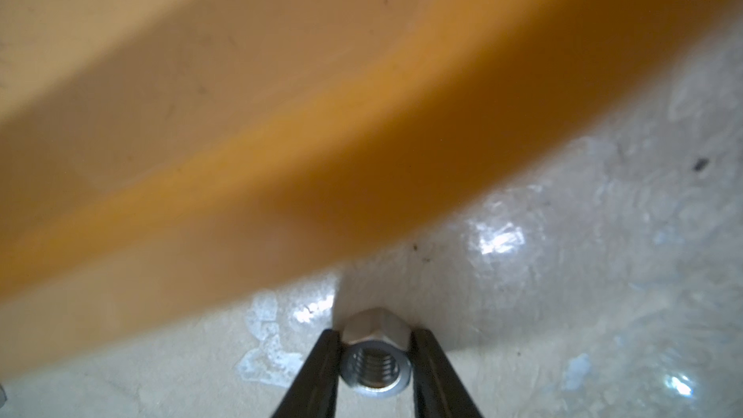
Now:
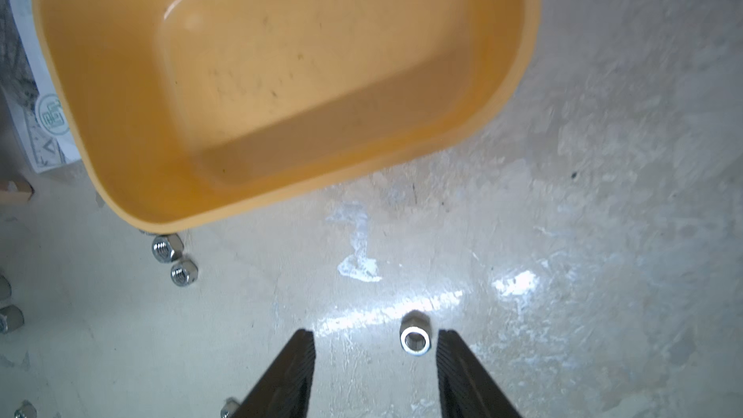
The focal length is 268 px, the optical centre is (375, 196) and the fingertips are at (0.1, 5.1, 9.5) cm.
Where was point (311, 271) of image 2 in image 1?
[191, 378]
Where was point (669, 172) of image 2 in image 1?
out of view
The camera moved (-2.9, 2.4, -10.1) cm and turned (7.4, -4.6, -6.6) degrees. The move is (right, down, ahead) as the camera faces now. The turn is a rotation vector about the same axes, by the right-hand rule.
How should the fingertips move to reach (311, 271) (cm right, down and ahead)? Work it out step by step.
Same point in image 1: (191, 378)
Lens distortion: small
Corrected for the turn = (191, 378) rotated by (-7.4, 4.6, 6.6) degrees = (184, 398)
Disparity in x = 184 - 311 = -127 px
Pixels from centre = 184 - 375 = -191 px
Depth = (focal length * move right - pixels from centre * move ahead) / disparity = (268 * (-2.9) - (-191) * (-10.1)) / (-127) = (-777.2 - 1929.1) / (-127) = -2706.3 / (-127) = 21.3 cm
Right of the camera ~ -5.1 cm
Down from the camera ~ 5.6 cm
From the fingertips = (right, down, depth) - fingertips = (-5.1, 5.6, 21.3) - (0.1, 5.1, 9.5) = (-5.2, 0.5, 11.8) cm
If I closed now, would that point be between the fingertips? no
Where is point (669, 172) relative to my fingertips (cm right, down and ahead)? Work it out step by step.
Same point in image 1: out of view, so can't triangulate
Depth ~ 15.6 cm
Right of the camera = (x - centre x) * depth / focal length = (669 - 375) * 15.6 / 268 = 17.1 cm
Down from the camera = (y - centre y) * depth / focal length = (172 - 196) * 15.6 / 268 = -1.4 cm
From the fingertips = (right, down, depth) - fingertips = (17.1, -1.4, 15.6) - (0.1, 5.1, 9.5) = (17.0, -6.5, 6.1) cm
If I closed now, would that point be between the fingertips? no
